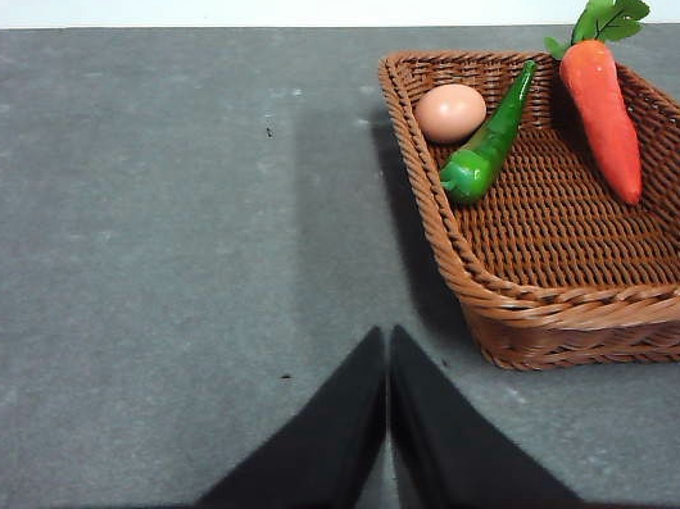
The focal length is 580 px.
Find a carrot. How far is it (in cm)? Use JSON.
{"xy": [588, 63], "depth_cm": 42.8}
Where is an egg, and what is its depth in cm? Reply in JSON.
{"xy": [450, 110], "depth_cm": 42.4}
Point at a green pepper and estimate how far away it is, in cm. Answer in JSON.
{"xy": [474, 166], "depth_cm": 35.0}
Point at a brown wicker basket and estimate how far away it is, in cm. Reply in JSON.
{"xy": [565, 275], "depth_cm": 32.3}
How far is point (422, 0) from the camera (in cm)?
73.4
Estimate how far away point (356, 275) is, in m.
0.329
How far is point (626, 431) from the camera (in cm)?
25.2
